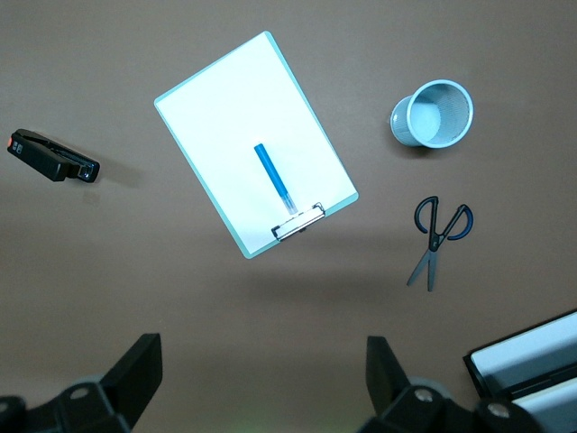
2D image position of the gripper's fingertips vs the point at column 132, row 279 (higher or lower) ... lower
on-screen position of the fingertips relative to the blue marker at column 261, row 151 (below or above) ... below
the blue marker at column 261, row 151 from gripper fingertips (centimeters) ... 43.7
